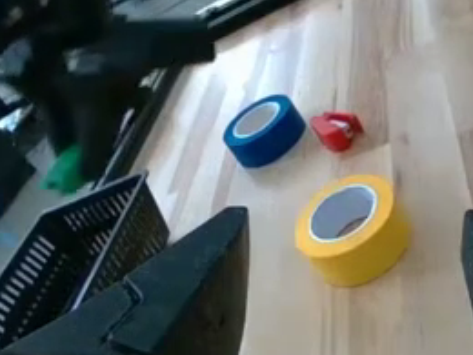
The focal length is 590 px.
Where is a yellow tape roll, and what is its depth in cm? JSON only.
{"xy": [352, 223], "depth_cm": 32.0}
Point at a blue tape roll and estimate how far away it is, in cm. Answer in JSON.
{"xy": [266, 128], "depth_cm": 44.8}
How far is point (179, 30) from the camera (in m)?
0.327
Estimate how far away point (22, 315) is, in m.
0.405
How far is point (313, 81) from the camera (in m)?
0.529
